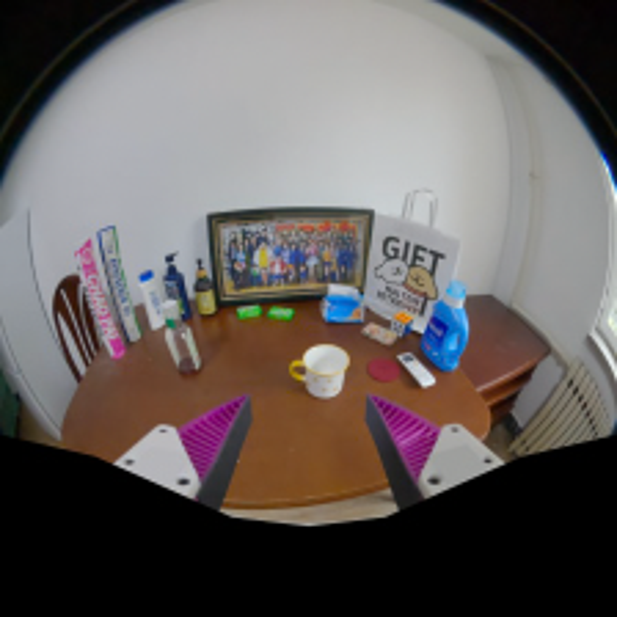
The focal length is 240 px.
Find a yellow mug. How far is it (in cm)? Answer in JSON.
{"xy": [323, 364], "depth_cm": 55.6}
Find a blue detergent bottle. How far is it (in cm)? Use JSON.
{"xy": [447, 334], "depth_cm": 56.1}
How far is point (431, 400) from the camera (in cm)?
50.1
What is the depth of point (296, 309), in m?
0.857
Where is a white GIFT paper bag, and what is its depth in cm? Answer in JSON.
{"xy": [411, 265], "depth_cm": 68.8}
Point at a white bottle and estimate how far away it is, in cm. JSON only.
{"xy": [152, 301], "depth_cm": 67.3}
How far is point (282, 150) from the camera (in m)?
0.708
